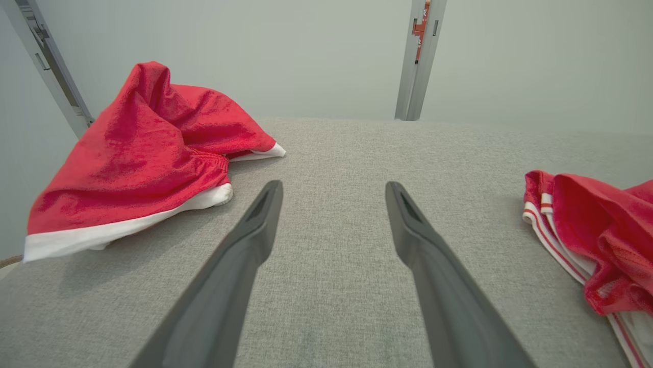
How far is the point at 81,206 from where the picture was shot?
0.571ft

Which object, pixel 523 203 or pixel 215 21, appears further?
pixel 215 21

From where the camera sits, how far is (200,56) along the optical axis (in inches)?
26.35

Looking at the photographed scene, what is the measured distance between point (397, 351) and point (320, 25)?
673 mm

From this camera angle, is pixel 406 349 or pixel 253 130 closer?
pixel 406 349

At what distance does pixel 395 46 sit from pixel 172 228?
25.33 inches

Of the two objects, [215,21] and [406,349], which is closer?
[406,349]

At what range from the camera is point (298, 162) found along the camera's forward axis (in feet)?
1.012

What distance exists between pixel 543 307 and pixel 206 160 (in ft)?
1.017

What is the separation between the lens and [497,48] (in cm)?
62.3

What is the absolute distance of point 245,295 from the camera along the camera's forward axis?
71mm

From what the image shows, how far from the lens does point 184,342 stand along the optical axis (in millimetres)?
52

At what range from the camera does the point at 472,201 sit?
0.249 m

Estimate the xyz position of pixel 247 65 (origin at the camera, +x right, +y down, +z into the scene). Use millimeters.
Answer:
(-215, -302, 679)

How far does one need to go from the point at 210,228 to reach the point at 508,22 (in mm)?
782

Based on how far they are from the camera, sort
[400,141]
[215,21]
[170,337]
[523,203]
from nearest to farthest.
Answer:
1. [170,337]
2. [523,203]
3. [400,141]
4. [215,21]

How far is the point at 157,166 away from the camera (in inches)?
7.87

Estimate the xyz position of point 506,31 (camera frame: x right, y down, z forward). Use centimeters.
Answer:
(44.8, -35.8, 59.9)

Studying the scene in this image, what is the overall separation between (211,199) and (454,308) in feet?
0.719

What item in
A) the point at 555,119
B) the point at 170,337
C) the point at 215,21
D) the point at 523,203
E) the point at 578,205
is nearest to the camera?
the point at 170,337

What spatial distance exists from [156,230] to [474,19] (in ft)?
2.504

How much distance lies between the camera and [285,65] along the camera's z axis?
0.675m

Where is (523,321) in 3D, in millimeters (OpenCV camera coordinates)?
(133, 98, 162)
